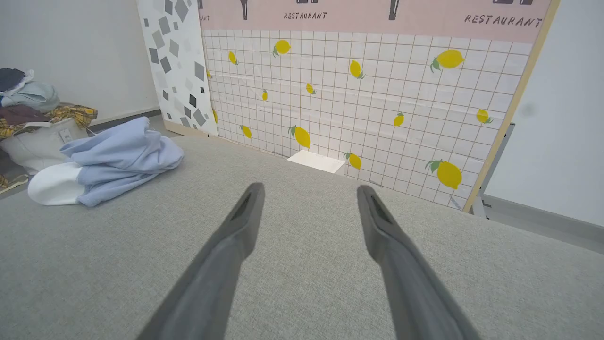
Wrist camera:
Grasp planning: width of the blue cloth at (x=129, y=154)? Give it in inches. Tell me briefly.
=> 3.9 inches, roughly.
